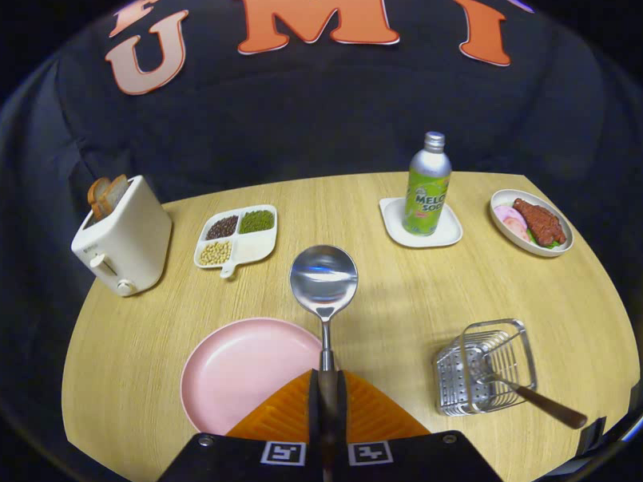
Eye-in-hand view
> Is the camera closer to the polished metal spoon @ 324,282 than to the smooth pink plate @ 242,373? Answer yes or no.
Yes.
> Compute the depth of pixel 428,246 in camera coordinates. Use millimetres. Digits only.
394
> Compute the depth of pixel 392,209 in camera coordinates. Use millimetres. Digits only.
475
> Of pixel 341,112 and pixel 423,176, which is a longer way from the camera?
pixel 341,112
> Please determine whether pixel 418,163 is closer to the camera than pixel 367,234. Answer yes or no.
Yes.
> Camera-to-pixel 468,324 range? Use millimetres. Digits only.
284
